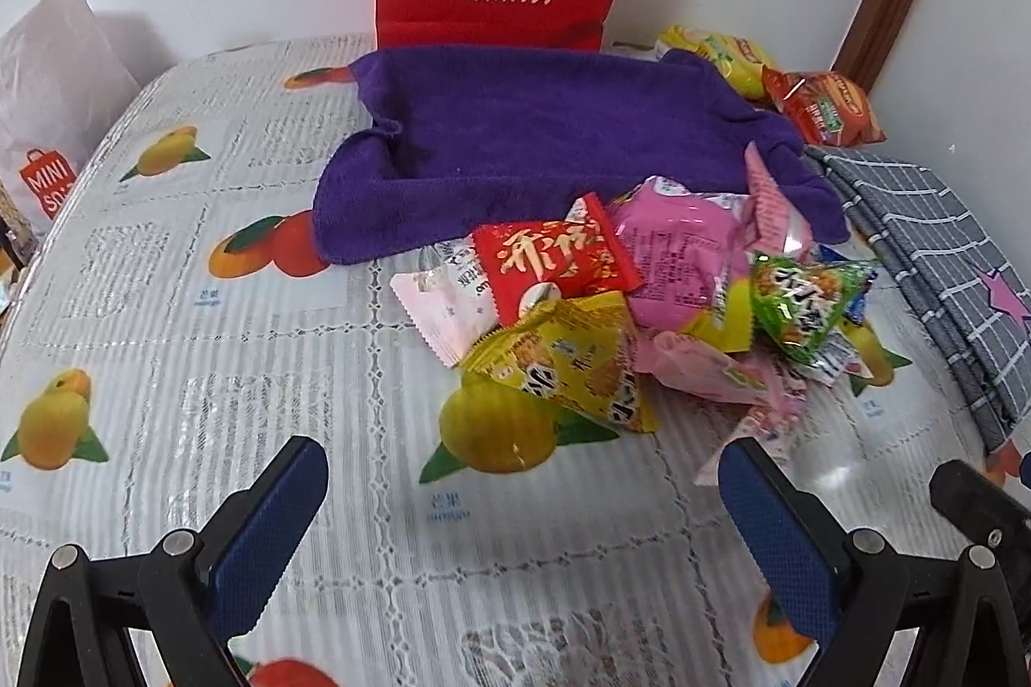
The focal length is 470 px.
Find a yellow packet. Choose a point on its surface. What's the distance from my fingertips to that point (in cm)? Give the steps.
Where the fingertips would meet: at (524, 429), depth ≈ 13.1 cm
Yellow packet: at (572, 373), depth ≈ 18.4 cm
Forward = object depth - fingertip depth = 18.4 - 13.1 = 5.3 cm
Right of the fingertips ≈ 1.9 cm
Down from the fingertips ≈ -0.9 cm
Straight-line distance = √(forward² + right² + down²) = √(5.3² + 1.9² + (-0.9)²) = 5.7 cm
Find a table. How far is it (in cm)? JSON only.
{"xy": [148, 311], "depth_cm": 20.5}
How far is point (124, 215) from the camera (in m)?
0.25
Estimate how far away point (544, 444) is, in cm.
19.7
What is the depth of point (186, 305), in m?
0.21
